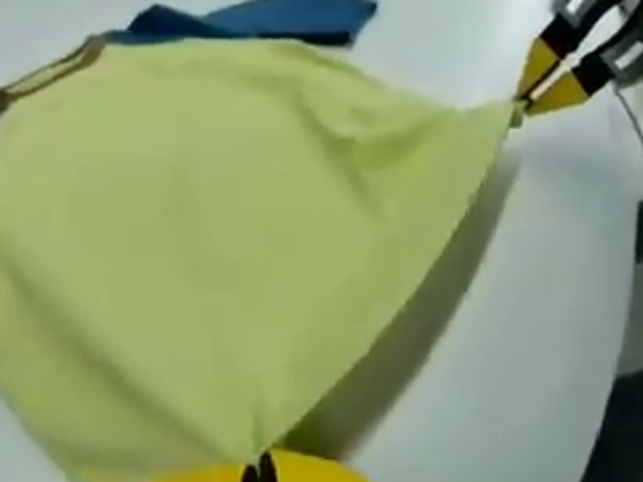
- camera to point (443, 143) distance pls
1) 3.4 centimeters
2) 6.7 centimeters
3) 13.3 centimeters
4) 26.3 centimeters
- 4
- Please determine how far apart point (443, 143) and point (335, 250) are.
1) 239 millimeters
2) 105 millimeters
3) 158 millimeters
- 2
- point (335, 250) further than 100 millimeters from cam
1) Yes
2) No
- 1
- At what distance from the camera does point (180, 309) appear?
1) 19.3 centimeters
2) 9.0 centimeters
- 1
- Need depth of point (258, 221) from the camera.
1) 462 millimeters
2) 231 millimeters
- 2
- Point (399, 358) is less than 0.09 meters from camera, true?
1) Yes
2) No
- 2
